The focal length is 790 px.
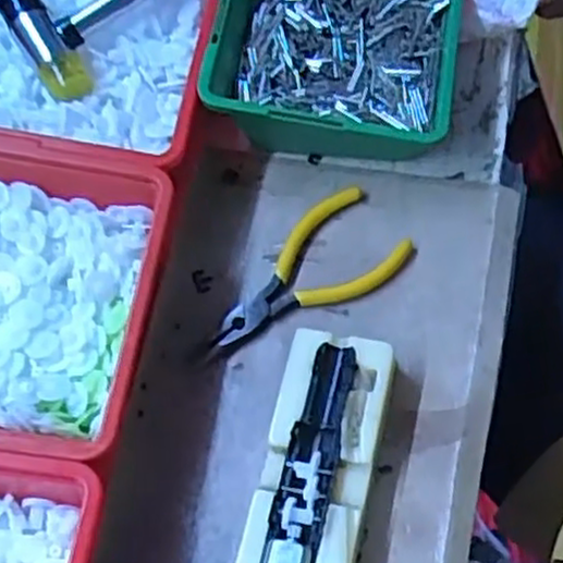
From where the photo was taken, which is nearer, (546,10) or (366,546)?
(366,546)

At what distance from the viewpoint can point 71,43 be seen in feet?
1.435

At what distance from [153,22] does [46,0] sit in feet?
0.192

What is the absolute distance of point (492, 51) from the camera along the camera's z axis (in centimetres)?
46.3

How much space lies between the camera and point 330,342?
1.220 ft

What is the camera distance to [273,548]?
32.6 centimetres

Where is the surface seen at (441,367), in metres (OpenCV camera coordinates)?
(0.080, 0.043, 0.383)

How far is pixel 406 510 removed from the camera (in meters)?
0.355

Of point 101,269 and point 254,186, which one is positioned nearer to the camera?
point 101,269

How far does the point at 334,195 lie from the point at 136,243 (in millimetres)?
108

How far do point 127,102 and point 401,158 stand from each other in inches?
5.87

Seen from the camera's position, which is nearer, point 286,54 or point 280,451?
point 280,451

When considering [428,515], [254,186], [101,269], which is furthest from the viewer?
[254,186]

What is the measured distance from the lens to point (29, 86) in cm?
44.3

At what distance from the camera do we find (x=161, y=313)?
1.373ft

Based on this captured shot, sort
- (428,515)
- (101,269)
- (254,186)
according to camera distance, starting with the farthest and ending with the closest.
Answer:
(254,186), (101,269), (428,515)

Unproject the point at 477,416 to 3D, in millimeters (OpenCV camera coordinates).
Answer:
(95, 66, 369)

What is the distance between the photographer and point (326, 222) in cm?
42.8

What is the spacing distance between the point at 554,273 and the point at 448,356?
0.405 ft

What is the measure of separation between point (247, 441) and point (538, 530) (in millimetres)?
189

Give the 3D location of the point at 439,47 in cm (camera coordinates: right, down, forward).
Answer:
(8.6, -12.4, 42.7)

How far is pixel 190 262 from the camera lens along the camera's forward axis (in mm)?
431

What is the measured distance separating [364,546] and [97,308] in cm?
17.2
